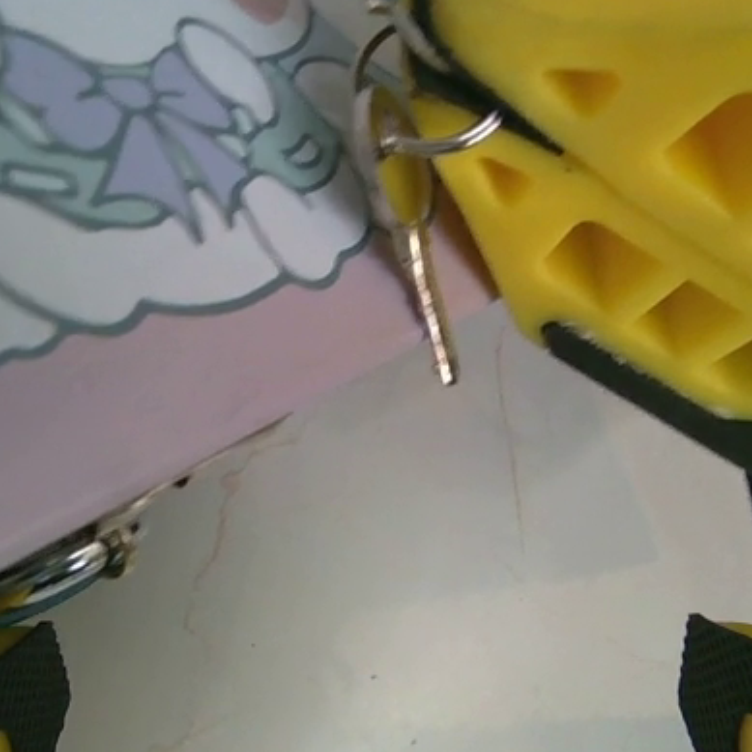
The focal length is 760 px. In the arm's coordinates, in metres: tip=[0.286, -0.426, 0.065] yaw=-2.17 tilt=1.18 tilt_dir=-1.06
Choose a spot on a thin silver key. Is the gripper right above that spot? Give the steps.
Thin silver key: pixel (424, 294)
Going straight down, the gripper lands at: (153, 700)
Gap right in the image ≈ -0.021 m (as if seen from straight overhead; perspective puts the point's pixel right of the landing spot)
Gap up in the image ≈ 0.031 m
Image right, in the arm's axes = (cos(yaw), sin(yaw)) = (cos(-2.17), sin(-2.17)) = (-0.564, -0.826)
Image up, in the arm's axes = (-sin(yaw), cos(yaw)) = (0.826, -0.564)
Move = gap right * image right + gap up * image up = -0.021 * (-0.564, -0.826) + 0.031 * (0.826, -0.564) = (0.037, 0.000) m
Target = tip + move = (0.286, -0.426) + (0.037, 0.000) = (0.323, -0.426) m
Distance to move = sqrt(0.037^2 + 0.000^2) = 0.037 m
Lined up (within 0.02 m)? 0.037 >= 0.02, so no
